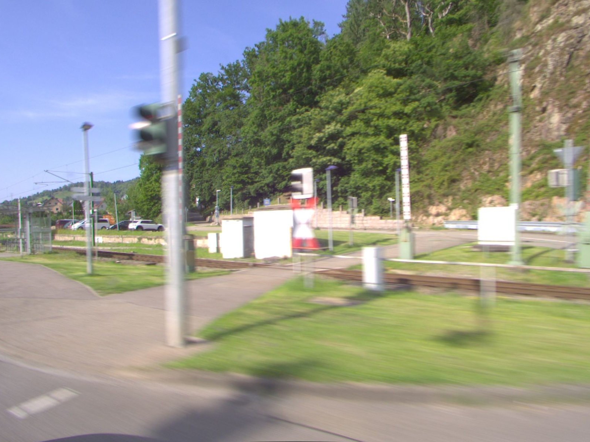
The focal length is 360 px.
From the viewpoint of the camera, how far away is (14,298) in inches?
305

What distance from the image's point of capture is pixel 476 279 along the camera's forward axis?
40.6 feet

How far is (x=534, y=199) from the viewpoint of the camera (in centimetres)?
3049

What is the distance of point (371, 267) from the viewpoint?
789cm

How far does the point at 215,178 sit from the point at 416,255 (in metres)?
64.7

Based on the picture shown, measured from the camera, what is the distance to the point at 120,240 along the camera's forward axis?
3987 centimetres

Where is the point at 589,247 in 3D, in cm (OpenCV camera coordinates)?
(1004, 88, 1240)

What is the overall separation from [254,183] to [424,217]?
35537 mm

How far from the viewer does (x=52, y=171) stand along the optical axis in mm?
34683

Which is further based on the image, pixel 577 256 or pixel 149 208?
pixel 149 208

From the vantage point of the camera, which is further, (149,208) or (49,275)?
(149,208)

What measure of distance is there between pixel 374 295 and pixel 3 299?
7864mm

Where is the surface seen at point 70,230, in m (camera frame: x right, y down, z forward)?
(-32.22, 1.38, 51.85)

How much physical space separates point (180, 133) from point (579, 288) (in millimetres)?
11039

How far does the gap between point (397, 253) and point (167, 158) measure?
1592 cm

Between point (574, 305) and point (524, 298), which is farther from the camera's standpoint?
point (524, 298)

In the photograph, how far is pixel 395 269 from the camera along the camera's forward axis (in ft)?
50.0

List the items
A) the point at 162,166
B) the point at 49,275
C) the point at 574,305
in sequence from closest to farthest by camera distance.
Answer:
1. the point at 162,166
2. the point at 574,305
3. the point at 49,275

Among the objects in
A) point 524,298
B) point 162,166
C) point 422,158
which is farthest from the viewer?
point 422,158

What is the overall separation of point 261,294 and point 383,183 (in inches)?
1303

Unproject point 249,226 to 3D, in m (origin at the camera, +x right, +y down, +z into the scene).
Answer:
(-2.88, 0.35, 22.67)

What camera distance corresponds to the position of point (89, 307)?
24.1 ft

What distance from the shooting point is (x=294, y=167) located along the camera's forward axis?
47923 millimetres
